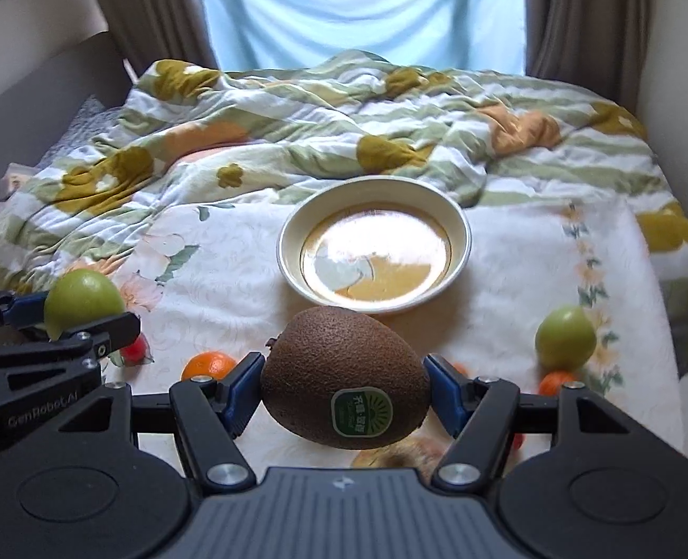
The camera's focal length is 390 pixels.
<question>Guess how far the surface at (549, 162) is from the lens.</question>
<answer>The depth is 79.4 cm.</answer>
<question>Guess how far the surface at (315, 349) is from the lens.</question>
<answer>The depth is 11.9 cm.</answer>
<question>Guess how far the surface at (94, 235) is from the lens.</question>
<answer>The depth is 84.4 cm.</answer>
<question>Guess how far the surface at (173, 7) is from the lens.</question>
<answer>The depth is 117.5 cm.</answer>
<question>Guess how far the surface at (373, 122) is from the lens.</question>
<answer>The depth is 100.3 cm.</answer>
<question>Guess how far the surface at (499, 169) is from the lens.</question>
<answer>The depth is 81.0 cm.</answer>
